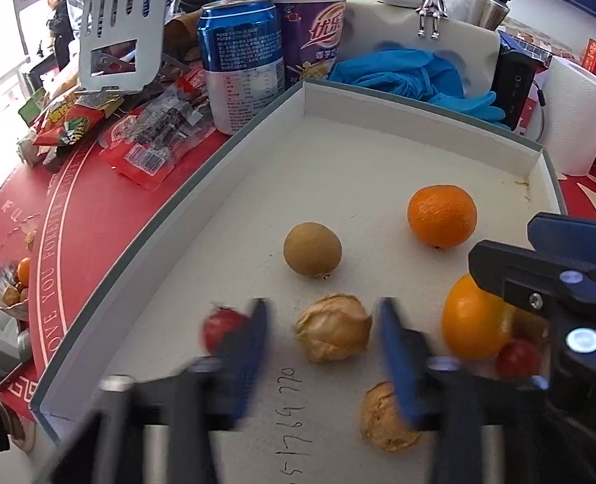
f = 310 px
[request] Which has more distance from the camera: the spot at pixel 493,266 or the spot at pixel 355,365?
[reply] The spot at pixel 355,365
[request] Verify: the spot at pixel 76,219 has smaller depth from the camera than the husked physalis at 333,328.
[reply] No
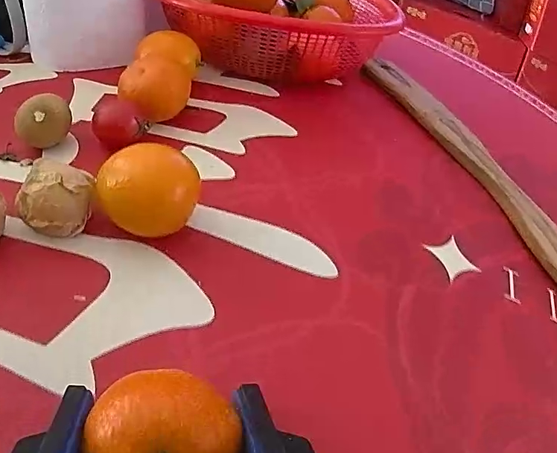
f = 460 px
[request] Which has more distance from the camera: the mandarin at 160,445 or the spot at pixel 319,159?
[reply] The spot at pixel 319,159
[request] Verify: the red worktop at 420,366 has smaller depth from the camera than the spot at pixel 128,43.
[reply] Yes
